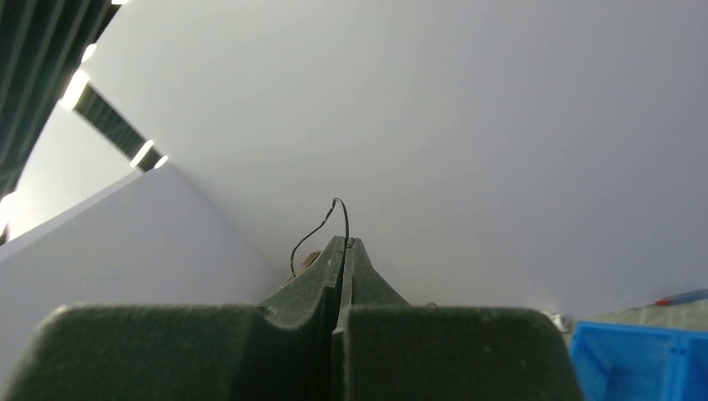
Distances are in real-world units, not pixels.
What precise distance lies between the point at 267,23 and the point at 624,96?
64.5 cm

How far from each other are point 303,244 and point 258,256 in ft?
0.587

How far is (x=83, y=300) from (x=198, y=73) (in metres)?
0.563

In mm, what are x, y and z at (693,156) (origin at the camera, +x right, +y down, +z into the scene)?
(521, -66, 561)

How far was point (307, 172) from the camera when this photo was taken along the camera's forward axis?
2.908ft

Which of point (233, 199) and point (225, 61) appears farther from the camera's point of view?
point (233, 199)

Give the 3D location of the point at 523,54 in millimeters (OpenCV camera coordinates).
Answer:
(261, -230, 576)

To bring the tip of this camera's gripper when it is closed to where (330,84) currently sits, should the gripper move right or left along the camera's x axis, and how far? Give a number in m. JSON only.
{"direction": "left", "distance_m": 0.056}

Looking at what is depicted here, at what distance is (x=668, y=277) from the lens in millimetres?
674

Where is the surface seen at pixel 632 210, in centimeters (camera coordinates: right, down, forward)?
(48.4, 2.1, 63.9)

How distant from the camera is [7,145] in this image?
3.110 m

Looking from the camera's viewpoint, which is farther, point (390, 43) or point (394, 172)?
point (394, 172)

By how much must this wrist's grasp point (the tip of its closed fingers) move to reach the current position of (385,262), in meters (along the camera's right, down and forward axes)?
(0.071, 0.149, 0.804)

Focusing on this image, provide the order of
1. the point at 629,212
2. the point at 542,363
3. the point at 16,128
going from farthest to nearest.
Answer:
the point at 16,128 → the point at 629,212 → the point at 542,363

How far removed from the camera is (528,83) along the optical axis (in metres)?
0.595

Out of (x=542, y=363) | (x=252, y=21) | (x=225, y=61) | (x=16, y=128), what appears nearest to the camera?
(x=542, y=363)

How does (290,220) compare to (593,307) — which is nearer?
(593,307)

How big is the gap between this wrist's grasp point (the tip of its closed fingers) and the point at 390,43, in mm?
581

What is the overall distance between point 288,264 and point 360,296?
1049 millimetres

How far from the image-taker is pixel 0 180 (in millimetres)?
3182

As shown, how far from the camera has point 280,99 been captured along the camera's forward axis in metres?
0.804

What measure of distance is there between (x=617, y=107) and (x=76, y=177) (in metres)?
1.542

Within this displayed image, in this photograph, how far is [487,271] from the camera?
83.5 cm

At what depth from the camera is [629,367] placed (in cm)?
63.0

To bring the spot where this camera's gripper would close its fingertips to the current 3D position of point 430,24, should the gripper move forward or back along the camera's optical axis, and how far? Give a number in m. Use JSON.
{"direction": "forward", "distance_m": 0.453}

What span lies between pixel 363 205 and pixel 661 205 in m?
0.574

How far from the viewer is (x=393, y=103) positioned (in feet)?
2.314
